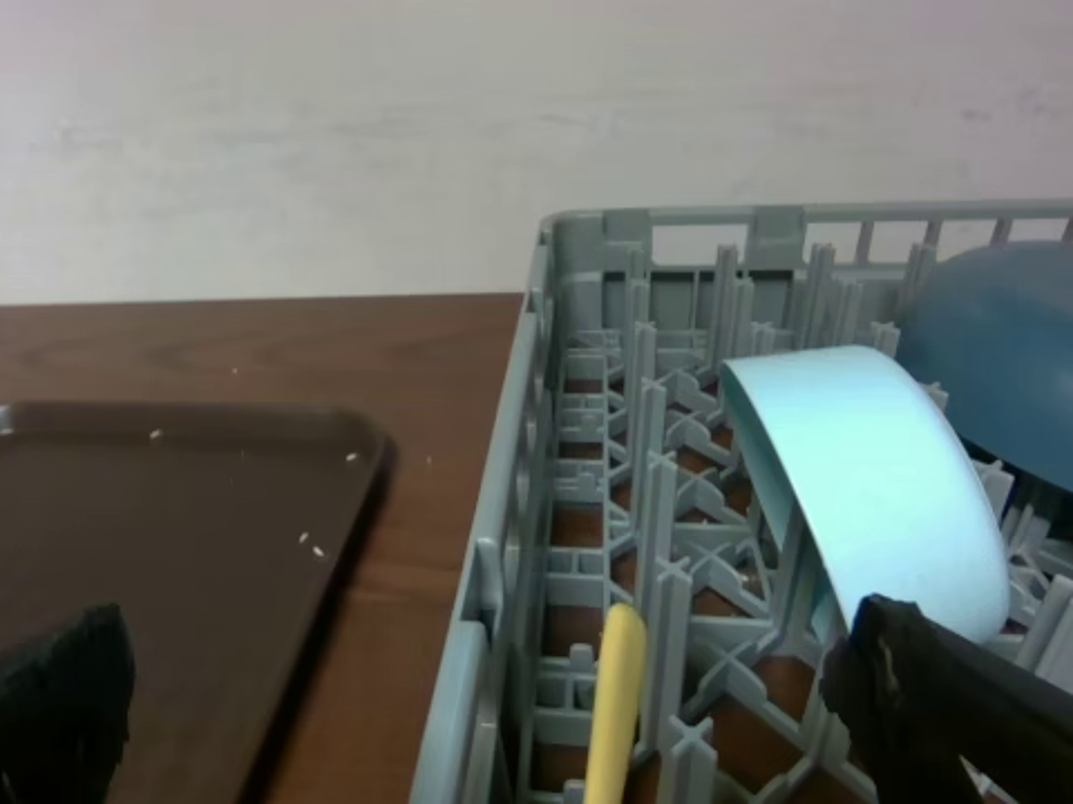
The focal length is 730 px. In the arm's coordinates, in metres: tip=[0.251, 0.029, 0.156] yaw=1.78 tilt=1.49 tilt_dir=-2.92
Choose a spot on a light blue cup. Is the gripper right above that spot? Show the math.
Light blue cup: at (875, 483)
Going straight down, the gripper lands: below the image
Offset right in the image ≈ 0.101 m
Offset up in the image ≈ 0.091 m
Image right, in the arm's axes = (cos(yaw), sin(yaw)) = (cos(1.78), sin(1.78)) = (-0.208, 0.978)
Image up, in the arm's axes = (-sin(yaw), cos(yaw)) = (-0.978, -0.208)
Move = offset right * image right + offset up * image up = 0.101 * (-0.208, 0.978) + 0.091 * (-0.978, -0.208) = (-0.110, 0.080) m
Target = tip + move = (0.251, 0.029) + (-0.110, 0.080) = (0.141, 0.109) m
Length of the move = sqrt((-0.110)^2 + 0.080^2) = 0.136 m
Lined up (within 0.02 m)? 0.136 >= 0.02, so no
